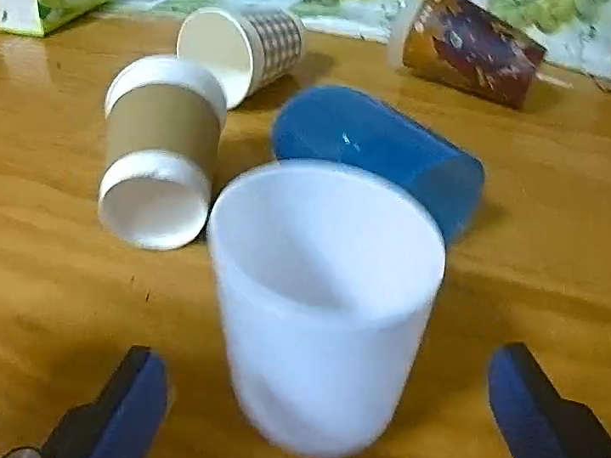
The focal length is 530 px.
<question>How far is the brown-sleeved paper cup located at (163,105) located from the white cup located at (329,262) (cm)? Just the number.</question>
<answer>13.7</answer>
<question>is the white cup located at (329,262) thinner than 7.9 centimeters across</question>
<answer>Yes</answer>
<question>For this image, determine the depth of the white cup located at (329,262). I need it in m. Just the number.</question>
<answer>0.163</answer>
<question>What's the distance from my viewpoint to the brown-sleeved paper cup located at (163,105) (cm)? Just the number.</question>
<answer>24.9</answer>
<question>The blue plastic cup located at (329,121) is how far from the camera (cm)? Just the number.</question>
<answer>25.8</answer>
